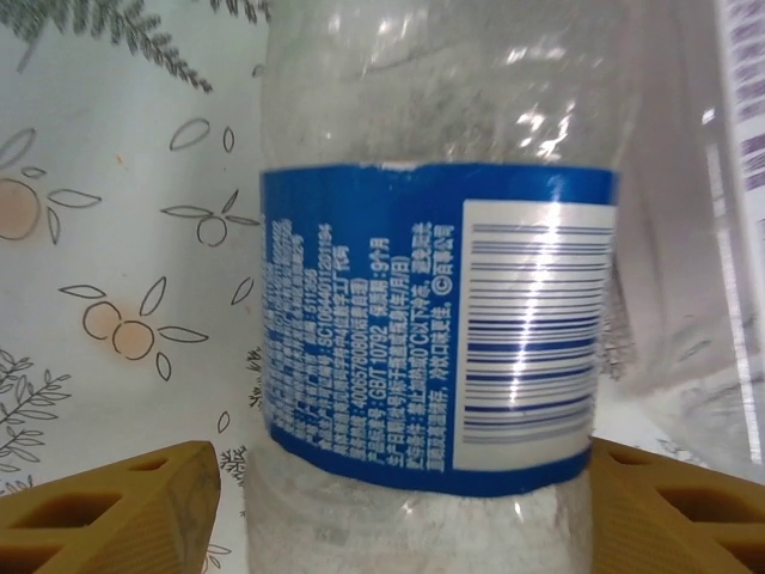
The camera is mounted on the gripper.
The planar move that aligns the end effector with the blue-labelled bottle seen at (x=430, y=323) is 5 mm to the right and 43 mm up.
